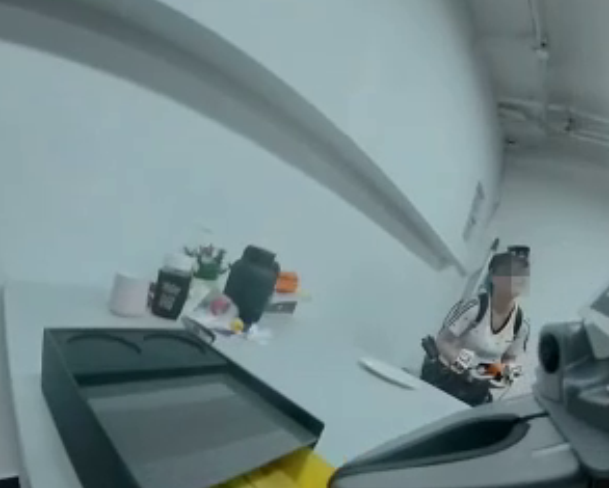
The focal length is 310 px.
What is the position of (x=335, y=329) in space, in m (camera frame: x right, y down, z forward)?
(0.191, 0.482, 1.804)

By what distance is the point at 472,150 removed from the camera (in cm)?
257.8

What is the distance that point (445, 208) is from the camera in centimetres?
231.9

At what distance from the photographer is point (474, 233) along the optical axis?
312.7 cm

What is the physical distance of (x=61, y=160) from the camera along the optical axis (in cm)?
67.4

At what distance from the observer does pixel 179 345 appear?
35.6 centimetres

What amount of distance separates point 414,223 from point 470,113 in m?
1.027

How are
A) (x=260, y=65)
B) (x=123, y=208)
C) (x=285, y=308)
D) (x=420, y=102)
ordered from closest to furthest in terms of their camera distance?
(x=123, y=208) → (x=260, y=65) → (x=285, y=308) → (x=420, y=102)

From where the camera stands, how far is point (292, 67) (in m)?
1.032

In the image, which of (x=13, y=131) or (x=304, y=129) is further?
(x=304, y=129)

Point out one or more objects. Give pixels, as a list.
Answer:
- person (485,327)

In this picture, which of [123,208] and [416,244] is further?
[416,244]

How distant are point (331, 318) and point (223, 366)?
1.437 meters

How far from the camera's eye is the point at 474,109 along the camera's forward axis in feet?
8.107

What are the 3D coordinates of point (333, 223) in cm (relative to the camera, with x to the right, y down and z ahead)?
(13.8, -10.0, 157.4)

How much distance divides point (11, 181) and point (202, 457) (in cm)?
80.6

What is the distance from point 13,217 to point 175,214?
1.522 feet

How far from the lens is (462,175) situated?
2472 mm
